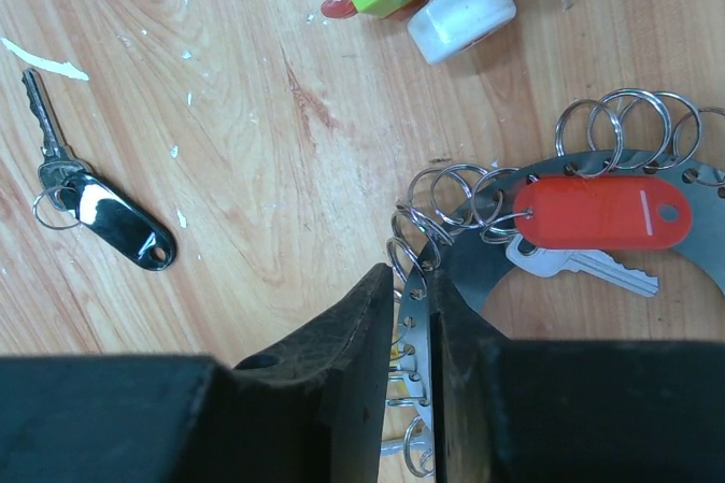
I need to center on the key at <543, 263>. Shift left or right?
Answer:
From what I can see, right.
